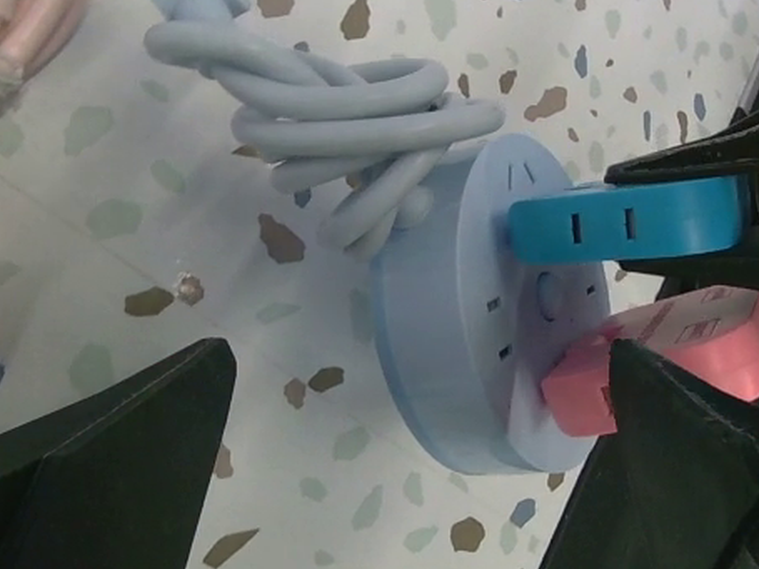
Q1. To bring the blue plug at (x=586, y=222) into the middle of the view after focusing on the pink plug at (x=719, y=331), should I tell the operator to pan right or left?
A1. Left.

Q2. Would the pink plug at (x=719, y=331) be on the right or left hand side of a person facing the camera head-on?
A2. Left.

